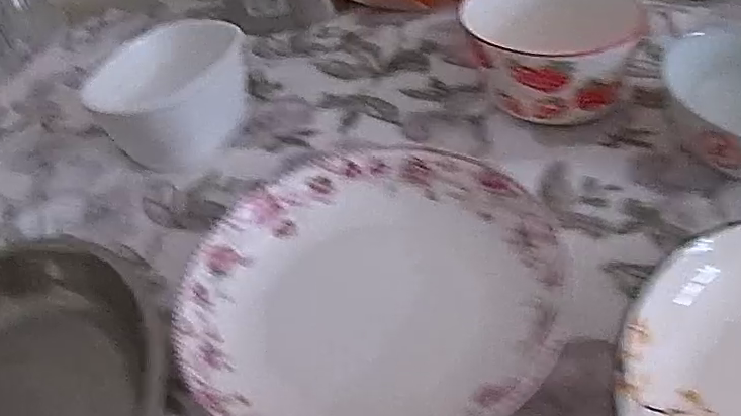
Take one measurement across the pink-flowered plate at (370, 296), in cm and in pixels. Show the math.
Actual span: about 17.4 cm
Edge pixels: (174, 307), (559, 307)
Span in pixels = 559 - 174 = 385 px
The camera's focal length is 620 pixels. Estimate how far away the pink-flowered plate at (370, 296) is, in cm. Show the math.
Depth = focal length * actual span / span in pixels = 620 * 17.4 / 385 = 28.0 cm
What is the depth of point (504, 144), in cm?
35.6
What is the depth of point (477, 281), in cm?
28.8
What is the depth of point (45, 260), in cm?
33.0
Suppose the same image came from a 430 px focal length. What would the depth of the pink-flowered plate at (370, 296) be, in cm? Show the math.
Depth = focal length * actual span / span in pixels = 430 * 17.4 / 385 = 19.4 cm
